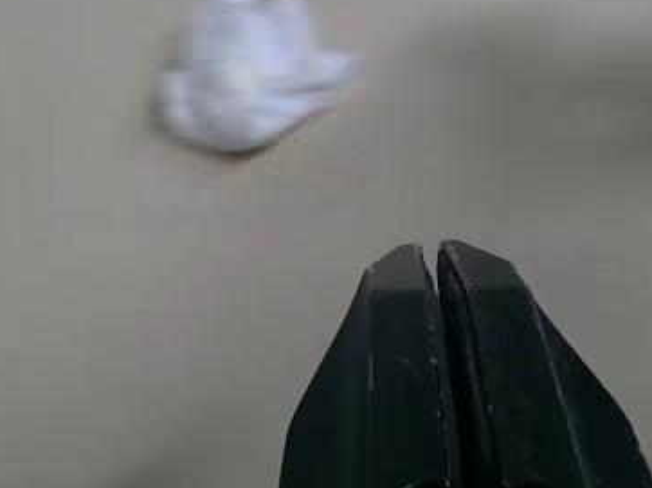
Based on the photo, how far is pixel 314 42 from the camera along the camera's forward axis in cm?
30.2

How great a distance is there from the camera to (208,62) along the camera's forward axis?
270 mm

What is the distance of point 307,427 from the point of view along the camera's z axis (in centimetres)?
6.9

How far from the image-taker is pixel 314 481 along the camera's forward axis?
2.49 inches

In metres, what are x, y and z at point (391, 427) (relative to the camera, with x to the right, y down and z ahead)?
(0.006, 0.016, 0.063)

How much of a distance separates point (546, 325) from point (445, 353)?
1.1 cm

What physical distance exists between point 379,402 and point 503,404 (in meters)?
0.011

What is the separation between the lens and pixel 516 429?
0.061 m

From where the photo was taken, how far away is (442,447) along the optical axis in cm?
6.1

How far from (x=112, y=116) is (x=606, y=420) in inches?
9.61

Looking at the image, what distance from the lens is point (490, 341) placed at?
6.9 centimetres

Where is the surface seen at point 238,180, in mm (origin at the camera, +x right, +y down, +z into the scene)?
(-29, -21, 243)

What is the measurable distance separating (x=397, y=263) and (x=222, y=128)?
17.4 cm

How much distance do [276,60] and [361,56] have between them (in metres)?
0.040

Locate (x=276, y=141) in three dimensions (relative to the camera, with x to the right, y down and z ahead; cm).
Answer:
(-1.8, -3.7, 25.7)

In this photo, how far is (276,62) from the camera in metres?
0.270

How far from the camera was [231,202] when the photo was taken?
0.236m
